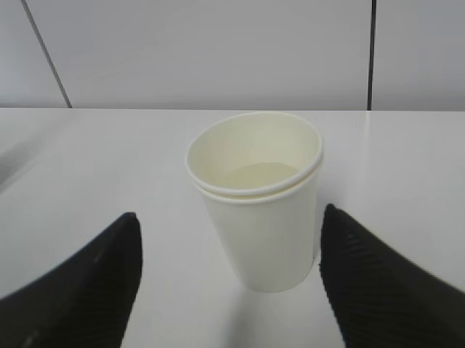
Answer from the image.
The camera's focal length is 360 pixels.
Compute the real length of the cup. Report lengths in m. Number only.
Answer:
0.104
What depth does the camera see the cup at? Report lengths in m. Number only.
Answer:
0.229
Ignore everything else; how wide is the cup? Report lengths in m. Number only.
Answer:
0.059
